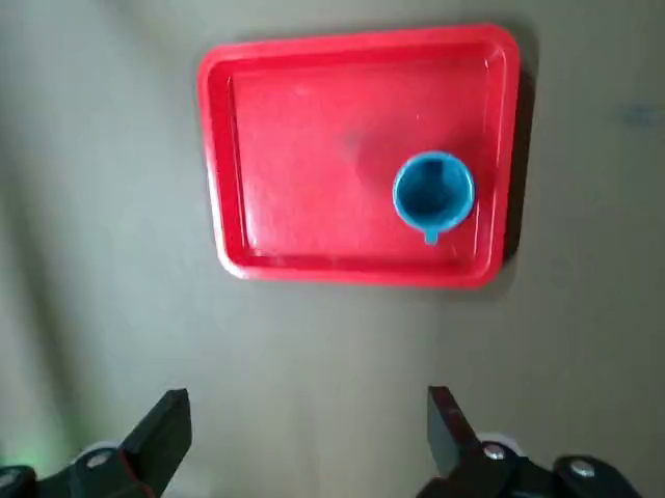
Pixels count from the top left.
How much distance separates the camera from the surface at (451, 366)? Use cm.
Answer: 50.8
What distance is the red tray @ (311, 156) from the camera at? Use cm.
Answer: 46.5
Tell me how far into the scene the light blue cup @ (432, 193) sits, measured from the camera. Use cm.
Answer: 44.5
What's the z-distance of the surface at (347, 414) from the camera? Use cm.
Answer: 56.2
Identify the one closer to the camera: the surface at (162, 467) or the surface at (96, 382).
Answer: surface at (162, 467)
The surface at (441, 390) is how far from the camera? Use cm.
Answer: 13.1
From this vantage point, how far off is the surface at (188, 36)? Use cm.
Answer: 45.5
